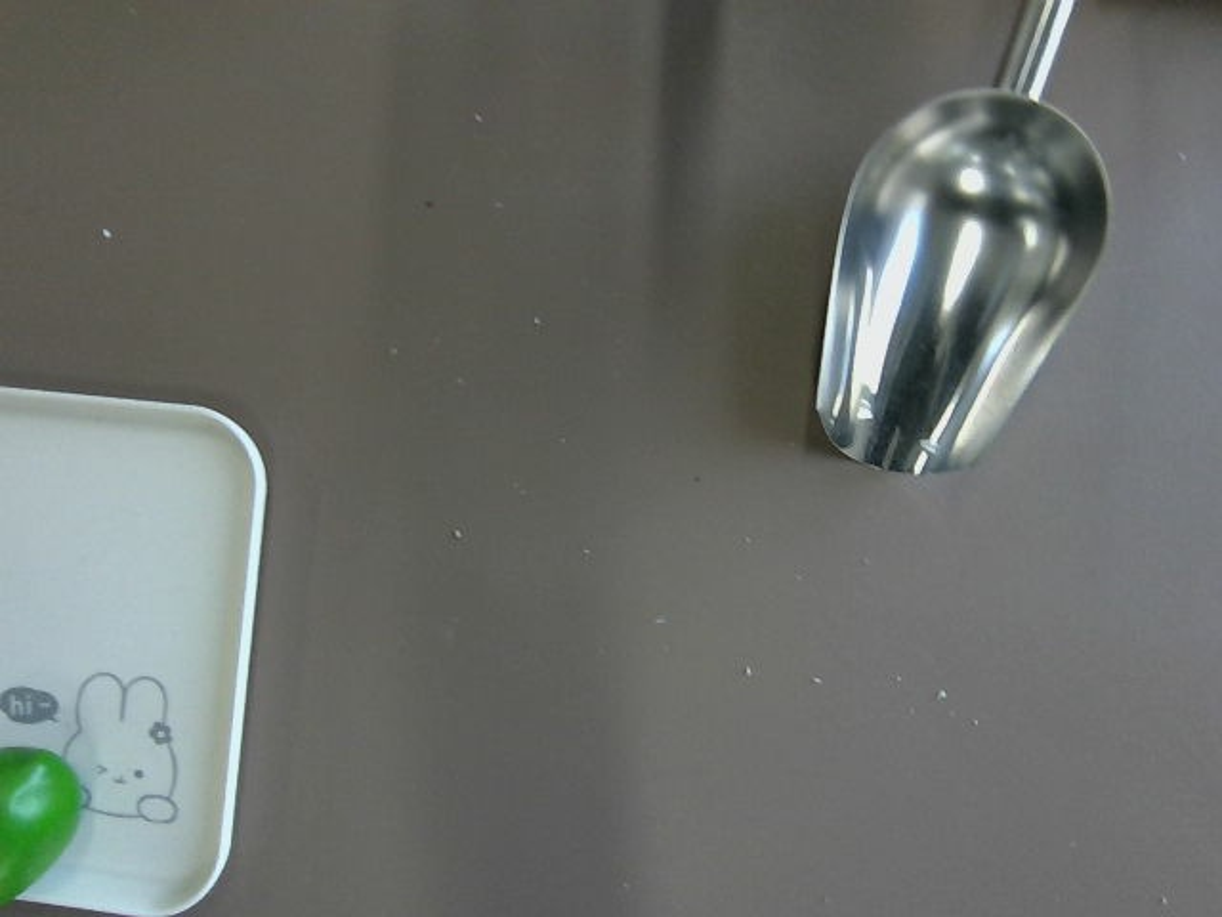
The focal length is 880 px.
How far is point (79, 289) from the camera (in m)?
0.401
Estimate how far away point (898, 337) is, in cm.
35.2
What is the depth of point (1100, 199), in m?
0.329
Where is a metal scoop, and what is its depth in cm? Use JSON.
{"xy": [974, 228], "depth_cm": 34.7}
